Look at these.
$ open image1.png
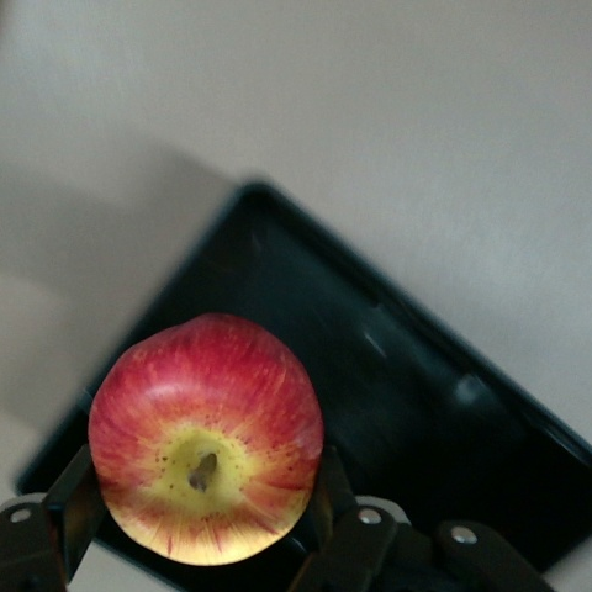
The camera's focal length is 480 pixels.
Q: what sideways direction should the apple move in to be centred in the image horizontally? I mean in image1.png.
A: right
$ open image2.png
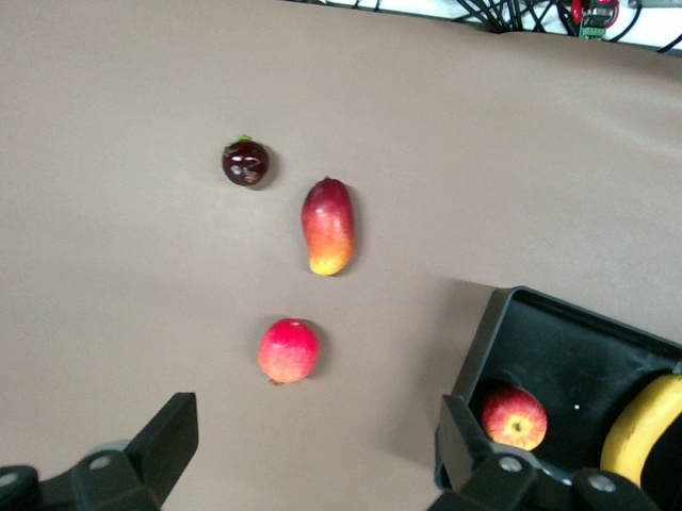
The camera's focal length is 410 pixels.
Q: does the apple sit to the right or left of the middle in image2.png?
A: right
